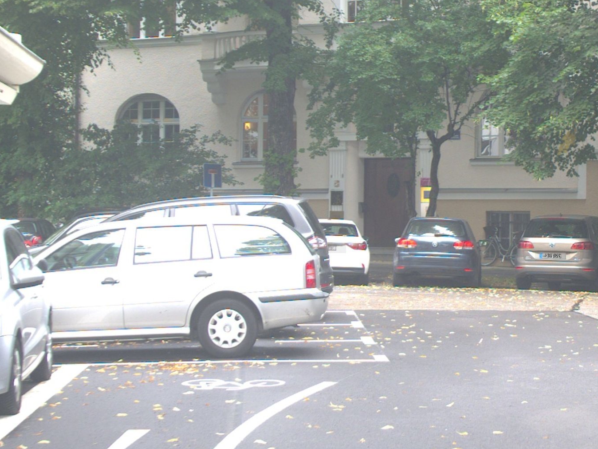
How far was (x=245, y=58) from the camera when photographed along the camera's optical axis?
121 ft

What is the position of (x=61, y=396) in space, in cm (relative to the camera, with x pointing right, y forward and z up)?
(-194, 1247, -140)

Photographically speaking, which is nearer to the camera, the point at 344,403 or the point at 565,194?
the point at 344,403

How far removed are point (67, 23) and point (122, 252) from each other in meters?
22.3

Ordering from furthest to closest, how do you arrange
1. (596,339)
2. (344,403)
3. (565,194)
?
(565,194), (596,339), (344,403)

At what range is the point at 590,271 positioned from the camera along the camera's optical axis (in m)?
30.0

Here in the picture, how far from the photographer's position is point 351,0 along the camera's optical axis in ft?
140

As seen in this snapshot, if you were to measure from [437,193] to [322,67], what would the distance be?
7.75 metres

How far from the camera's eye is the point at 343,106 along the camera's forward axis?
4360cm

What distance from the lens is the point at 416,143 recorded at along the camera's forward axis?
3550 centimetres

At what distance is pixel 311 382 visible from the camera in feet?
43.5

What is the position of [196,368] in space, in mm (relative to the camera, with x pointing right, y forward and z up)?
(-979, 14494, -1364)

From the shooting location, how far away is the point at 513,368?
1456 centimetres

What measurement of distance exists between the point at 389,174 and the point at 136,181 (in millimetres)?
8364

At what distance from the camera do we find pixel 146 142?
38.3m

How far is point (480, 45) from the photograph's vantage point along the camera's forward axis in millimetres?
31558

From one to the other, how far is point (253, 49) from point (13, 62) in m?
16.2

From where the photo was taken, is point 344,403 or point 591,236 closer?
point 344,403

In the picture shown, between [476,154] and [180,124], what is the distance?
32.7 ft

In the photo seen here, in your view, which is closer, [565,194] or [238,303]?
[238,303]

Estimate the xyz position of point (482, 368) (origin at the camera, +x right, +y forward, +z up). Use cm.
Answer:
(177, 1460, -137)

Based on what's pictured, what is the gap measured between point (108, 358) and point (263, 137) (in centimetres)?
2961

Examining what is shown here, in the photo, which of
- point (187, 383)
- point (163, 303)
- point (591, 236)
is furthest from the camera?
point (591, 236)
